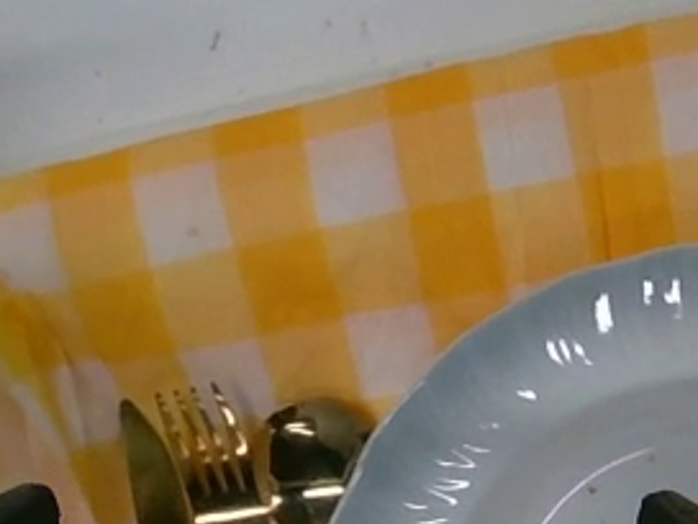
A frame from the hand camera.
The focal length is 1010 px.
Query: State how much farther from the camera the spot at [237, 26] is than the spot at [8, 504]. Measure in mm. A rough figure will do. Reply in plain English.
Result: 184 mm more distance.
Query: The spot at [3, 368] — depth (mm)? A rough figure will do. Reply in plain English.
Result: It's about 291 mm away.
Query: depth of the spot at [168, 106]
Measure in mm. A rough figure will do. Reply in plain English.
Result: 322 mm or so.
